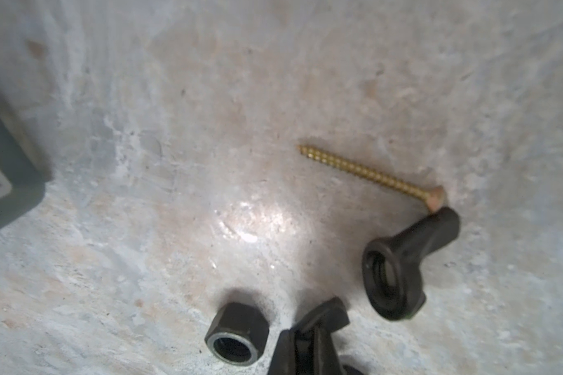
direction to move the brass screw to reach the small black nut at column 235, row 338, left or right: left
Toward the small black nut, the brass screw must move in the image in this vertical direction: down.
